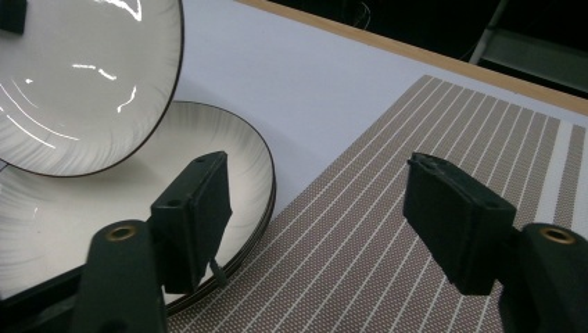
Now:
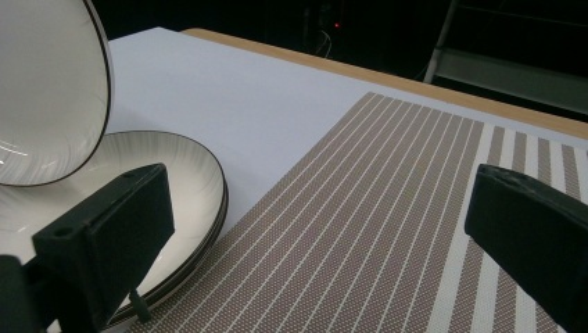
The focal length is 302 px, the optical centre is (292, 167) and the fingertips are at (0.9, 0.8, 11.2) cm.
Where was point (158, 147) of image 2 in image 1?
[198, 120]
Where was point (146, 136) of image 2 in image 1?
[186, 108]
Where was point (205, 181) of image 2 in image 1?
[250, 162]
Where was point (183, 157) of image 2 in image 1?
[225, 133]
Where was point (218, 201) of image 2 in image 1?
[267, 187]
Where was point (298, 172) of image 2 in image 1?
[349, 159]
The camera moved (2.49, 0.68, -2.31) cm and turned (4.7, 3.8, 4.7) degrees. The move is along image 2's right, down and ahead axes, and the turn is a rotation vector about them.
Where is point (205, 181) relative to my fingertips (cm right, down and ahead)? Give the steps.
In image 1: (250, 162)
Lens distortion: small
Without the rotation = (250, 162) rotated by (-4.7, -3.8, -4.7) degrees = (230, 191)
Disparity in x = 230 − 205 = 25 px
Pixels from centre = 230 − 292 = -62 px
Depth = (focal length × move right − pixels from centre × move ahead) ÷ disparity = (302 × 2.49 − (-62) × (-2.31)) ÷ 25 = (751.98 − 143.22) ÷ 25 = 608.76 ÷ 25 = 24.4 cm
Right of the camera = (x − centre x) × depth ÷ focal length = (205 − 292) × 24.4 ÷ 302 = -7.0 cm
Down from the camera = (y − centre y) × depth ÷ focal length = (181 − 167) × 24.4 ÷ 302 = 1.1 cm
From the fingertips = (right, down, depth) − fingertips = (-7.0, 1.1, 24.4) − (0.9, 0.8, 11.2) = (-7.9, 0.3, 13.2) cm
Is that point where the fingertips would close? no
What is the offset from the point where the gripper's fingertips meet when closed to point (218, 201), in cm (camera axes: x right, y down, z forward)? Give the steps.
In image 1: (267, 187)
Lens distortion: small
Without the rotation = (267, 187) rotated by (-4.7, -3.8, -4.7) degrees = (249, 215)
Disparity in x = 249 − 218 = 31 px
Pixels from centre = 249 − 292 = -43 px
Depth = (focal length × move right − pixels from centre × move ahead) ÷ disparity = (302 × 2.49 − (-43) × (-2.31)) ÷ 31 = (751.98 − 99.33) ÷ 31 = 652.65 ÷ 31 = 21.1 cm
Right of the camera = (x − centre x) × depth ÷ focal length = (218 − 292) × 21.1 ÷ 302 = -5.2 cm
Down from the camera = (y − centre y) × depth ÷ focal length = (201 − 167) × 21.1 ÷ 302 = 2.4 cm
From the fingertips = (right, down, depth) − fingertips = (-5.2, 2.4, 21.1) − (0.9, 0.8, 11.2) = (-6.1, 1.6, 9.9) cm
Is that point where the fingertips would close? no
